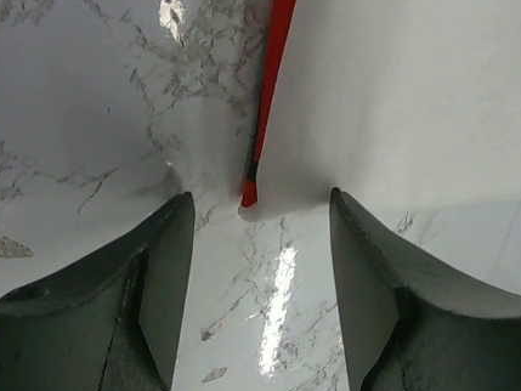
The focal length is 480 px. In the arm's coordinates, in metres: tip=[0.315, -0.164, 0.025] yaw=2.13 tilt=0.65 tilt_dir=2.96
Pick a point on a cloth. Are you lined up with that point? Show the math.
Cloth: pixel (452, 34)
Going straight down, the gripper lands at: (245, 190)
Error right in the image ≈ 0.069 m
Error up in the image ≈ 0.048 m
Image right, in the arm's axes = (cos(yaw), sin(yaw)) = (cos(2.13), sin(2.13)) = (-0.531, 0.848)
Image up, in the arm's axes = (-sin(yaw), cos(yaw)) = (-0.848, -0.531)
Move = error right × image right + error up × image up = 0.069 × (-0.531, 0.848) + 0.048 × (-0.848, -0.531) = (-0.077, 0.033) m
Target = tip + move = (0.315, -0.164) + (-0.077, 0.033) = (0.238, -0.131) m
Length of the move = √((-0.077)² + 0.033²) = 0.084 m
Lined up (within 0.02 m)? 0.084 ≥ 0.02, so no
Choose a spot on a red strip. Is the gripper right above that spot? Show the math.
Red strip: pixel (276, 34)
Going straight down, the gripper lands at: (245, 190)
Error right in the image ≈ 0.012 m
Error up in the image ≈ 0.051 m
Image right, in the arm's axes = (cos(yaw), sin(yaw)) = (cos(2.13), sin(2.13)) = (-0.531, 0.848)
Image up, in the arm's axes = (-sin(yaw), cos(yaw)) = (-0.848, -0.531)
Move = error right × image right + error up × image up = 0.012 × (-0.531, 0.848) + 0.051 × (-0.848, -0.531) = (-0.050, -0.017) m
Target = tip + move = (0.315, -0.164) + (-0.050, -0.017) = (0.265, -0.181) m
Length of the move = √((-0.050)² + (-0.017)²) = 0.053 m
Lined up (within 0.02 m)? 0.053 ≥ 0.02, so no
